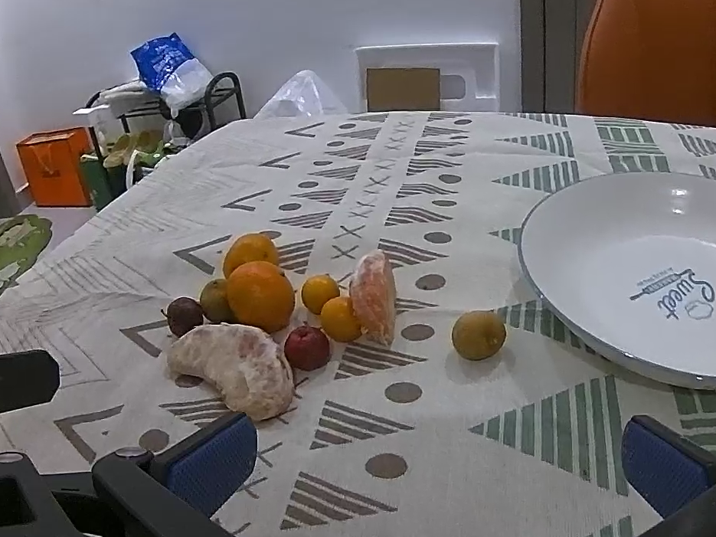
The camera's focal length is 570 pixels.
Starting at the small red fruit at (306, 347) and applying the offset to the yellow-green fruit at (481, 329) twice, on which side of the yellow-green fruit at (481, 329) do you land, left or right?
right
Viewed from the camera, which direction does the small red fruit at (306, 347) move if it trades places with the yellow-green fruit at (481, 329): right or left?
right
